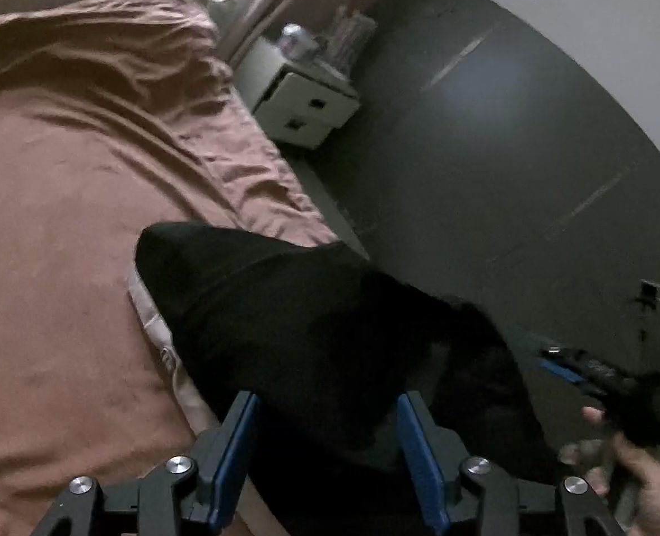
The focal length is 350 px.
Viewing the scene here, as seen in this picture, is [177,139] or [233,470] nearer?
[233,470]

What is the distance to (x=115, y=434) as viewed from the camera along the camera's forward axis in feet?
0.59

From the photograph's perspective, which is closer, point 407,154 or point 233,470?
point 233,470

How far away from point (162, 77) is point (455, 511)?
0.57m

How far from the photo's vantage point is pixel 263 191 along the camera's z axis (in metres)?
0.45

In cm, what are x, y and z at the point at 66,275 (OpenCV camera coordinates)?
(-21.6, 0.0, 22.3)

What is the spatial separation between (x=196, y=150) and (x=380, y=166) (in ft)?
3.15

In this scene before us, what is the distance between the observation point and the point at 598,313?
2.655 feet

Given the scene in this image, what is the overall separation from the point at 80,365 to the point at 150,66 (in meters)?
0.45

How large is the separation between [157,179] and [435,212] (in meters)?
0.98

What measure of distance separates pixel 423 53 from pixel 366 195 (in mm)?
638

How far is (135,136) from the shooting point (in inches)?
14.17

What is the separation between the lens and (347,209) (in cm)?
137.6

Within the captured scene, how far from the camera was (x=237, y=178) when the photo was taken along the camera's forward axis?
1.431ft

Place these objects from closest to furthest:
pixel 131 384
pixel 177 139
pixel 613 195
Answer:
pixel 131 384 → pixel 177 139 → pixel 613 195

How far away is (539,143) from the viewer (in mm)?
907

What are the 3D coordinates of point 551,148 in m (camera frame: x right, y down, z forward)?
(0.696, -0.401, 0.886)

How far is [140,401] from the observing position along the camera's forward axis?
8.13 inches

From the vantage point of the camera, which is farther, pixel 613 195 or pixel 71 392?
pixel 613 195

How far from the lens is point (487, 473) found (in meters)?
0.07

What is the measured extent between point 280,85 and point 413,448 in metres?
1.23

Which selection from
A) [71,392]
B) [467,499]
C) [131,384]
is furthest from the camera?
[131,384]

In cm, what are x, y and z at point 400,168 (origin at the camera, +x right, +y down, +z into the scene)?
(25.8, -37.1, 122.3)
